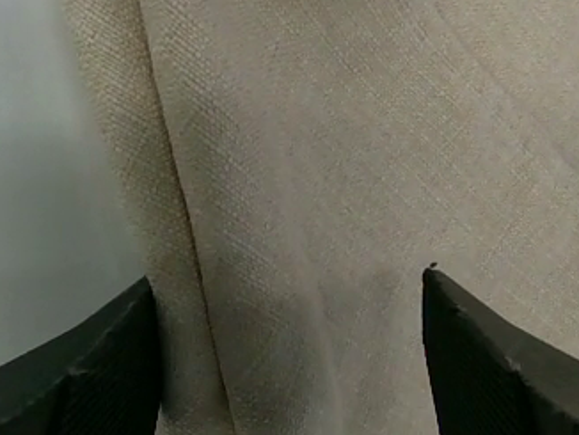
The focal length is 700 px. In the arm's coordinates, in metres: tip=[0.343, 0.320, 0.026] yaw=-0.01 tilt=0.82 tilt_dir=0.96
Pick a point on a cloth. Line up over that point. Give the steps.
Cloth: pixel (523, 29)
Where the gripper would land: (291, 292)
Gap right in the picture: about 0.077 m
Gap up in the picture: about 0.056 m
Picture right, in the arm's axes = (cos(yaw), sin(yaw)) = (cos(-0.01), sin(-0.01)) = (1.000, -0.010)
Picture up, in the arm's axes = (-sin(yaw), cos(yaw)) = (0.010, 1.000)
Move = gap right * picture right + gap up * picture up = 0.077 * (1.000, -0.010) + 0.056 * (0.010, 1.000) = (0.078, 0.055) m
Goal = tip + move = (0.343, 0.320) + (0.078, 0.055) = (0.421, 0.375) m
Distance to move = sqrt(0.078^2 + 0.055^2) = 0.095 m
Lined up to begin with (within 0.02 m)? 0.095 >= 0.02, so no
